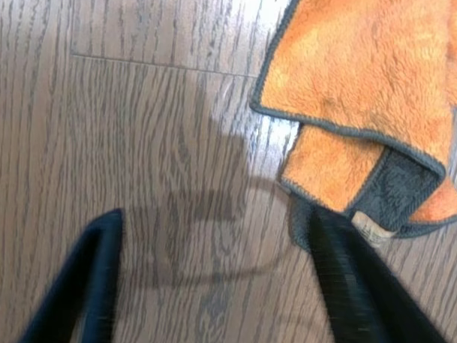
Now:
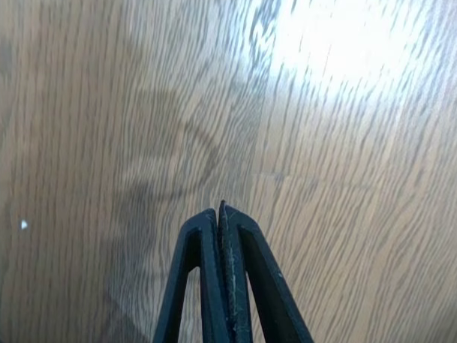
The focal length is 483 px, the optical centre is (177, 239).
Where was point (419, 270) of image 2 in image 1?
out of view
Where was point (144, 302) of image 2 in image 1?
out of view
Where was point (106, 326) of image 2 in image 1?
out of view
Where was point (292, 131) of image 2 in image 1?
out of view
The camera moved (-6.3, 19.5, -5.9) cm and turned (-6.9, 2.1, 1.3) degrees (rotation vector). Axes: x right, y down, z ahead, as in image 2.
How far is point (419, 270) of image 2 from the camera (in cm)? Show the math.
Same point in image 1: out of view, so can't triangulate
Depth ≈ 49.9 cm
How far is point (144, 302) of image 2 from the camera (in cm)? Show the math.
Same point in image 1: out of view, so can't triangulate
Depth ≈ 52.8 cm
